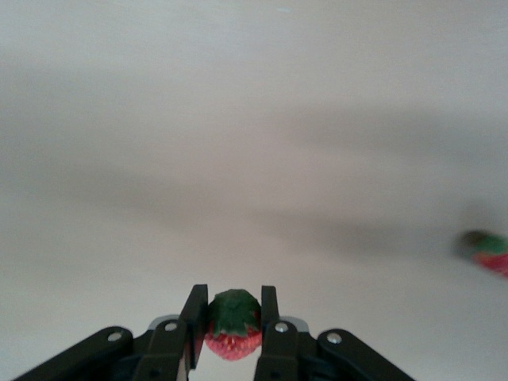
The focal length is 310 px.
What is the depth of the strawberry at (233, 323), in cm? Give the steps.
True size ≈ 3.2 cm
Edges: (233, 290), (233, 359)
Size in the image = 359 − 290 = 69 px
Distance = focal length × true size / size in the image = 310 × 3.2 / 69 = 14.4 cm
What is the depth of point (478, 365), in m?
0.331
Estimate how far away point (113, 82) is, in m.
0.280
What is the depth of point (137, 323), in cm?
39.6
